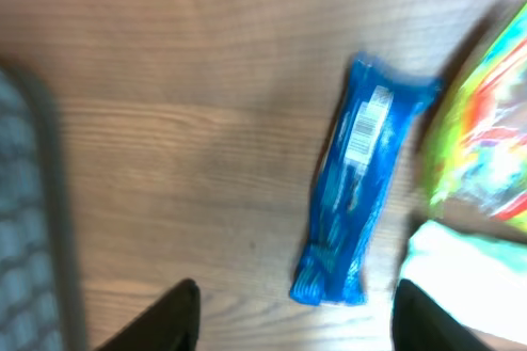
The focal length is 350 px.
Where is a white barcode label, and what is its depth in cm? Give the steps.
Location: (371, 112)
Opposite edges: (354, 162), (382, 86)
Size in the image = √((382 - 354)² + (162 - 86)²) = 81 px
True size ≈ 5.0 cm
Depth = focal length · true size / size in the image = 350 · 5.0 / 81 = 21.6 cm
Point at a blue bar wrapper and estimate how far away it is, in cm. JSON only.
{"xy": [388, 96], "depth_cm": 21.1}
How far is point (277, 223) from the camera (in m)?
0.277
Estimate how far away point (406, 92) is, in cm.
21.1
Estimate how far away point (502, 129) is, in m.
0.202
